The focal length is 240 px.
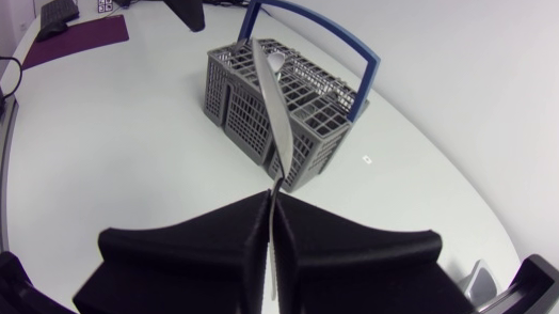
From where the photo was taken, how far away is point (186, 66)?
48.8cm

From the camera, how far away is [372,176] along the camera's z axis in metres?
0.421

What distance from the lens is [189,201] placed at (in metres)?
0.300

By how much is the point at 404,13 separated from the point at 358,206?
51.5cm

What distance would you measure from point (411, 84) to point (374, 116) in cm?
16.1

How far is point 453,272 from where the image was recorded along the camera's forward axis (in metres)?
0.317

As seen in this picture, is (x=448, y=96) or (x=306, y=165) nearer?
(x=306, y=165)

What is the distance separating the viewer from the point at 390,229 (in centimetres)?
35.4

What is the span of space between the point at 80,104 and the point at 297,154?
0.407m

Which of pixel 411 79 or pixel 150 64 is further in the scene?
pixel 411 79

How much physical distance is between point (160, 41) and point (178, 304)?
2.208 ft

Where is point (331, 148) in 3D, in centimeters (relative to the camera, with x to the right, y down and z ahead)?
(7.0, -1.0, 32.6)

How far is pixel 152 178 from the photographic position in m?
0.302

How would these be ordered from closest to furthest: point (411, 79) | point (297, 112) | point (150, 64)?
1. point (297, 112)
2. point (150, 64)
3. point (411, 79)

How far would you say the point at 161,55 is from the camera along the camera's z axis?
19.53 inches

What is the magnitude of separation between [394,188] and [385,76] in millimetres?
371

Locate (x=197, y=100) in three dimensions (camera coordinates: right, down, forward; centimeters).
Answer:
(-15.3, -10.3, 42.7)

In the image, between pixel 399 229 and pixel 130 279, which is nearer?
pixel 130 279

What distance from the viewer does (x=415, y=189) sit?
43.0cm

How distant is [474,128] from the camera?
47.1cm

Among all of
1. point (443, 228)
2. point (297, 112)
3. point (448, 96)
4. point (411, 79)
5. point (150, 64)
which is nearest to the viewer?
point (297, 112)

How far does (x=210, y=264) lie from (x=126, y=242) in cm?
1.9

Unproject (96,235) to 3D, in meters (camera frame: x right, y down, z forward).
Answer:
(-0.222, 0.104, 0.225)
